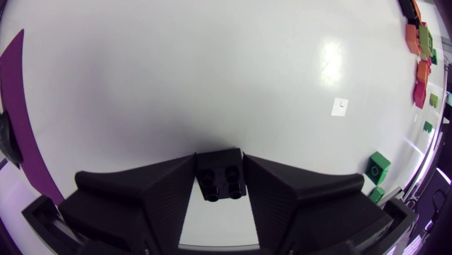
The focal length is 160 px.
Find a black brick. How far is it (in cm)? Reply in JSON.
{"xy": [222, 178], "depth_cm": 10.0}
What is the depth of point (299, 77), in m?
0.097
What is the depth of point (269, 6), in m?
0.081
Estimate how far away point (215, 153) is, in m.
0.113
